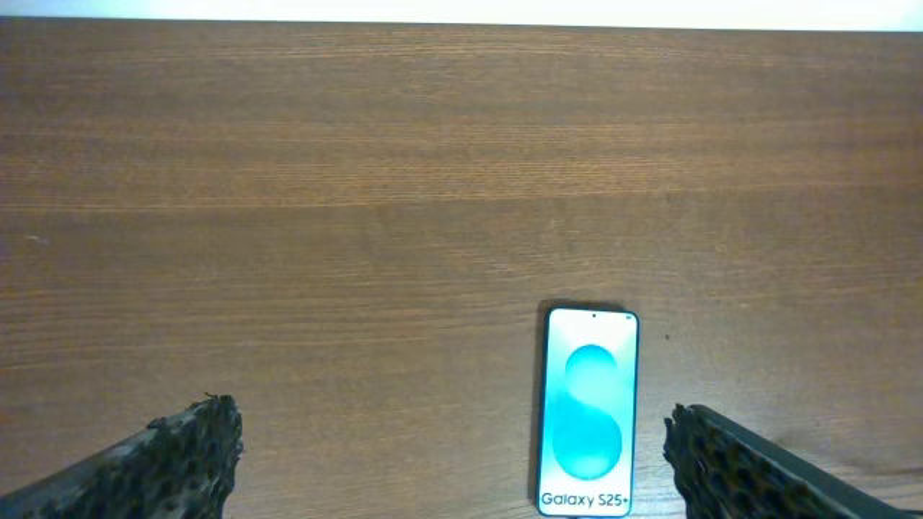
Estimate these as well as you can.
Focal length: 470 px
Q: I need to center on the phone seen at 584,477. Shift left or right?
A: Hmm, right.
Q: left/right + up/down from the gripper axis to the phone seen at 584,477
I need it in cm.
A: You'd move 9.4 cm right and 23.6 cm down.
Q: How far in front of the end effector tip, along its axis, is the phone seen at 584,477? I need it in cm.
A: 17.8 cm from the fingertips.
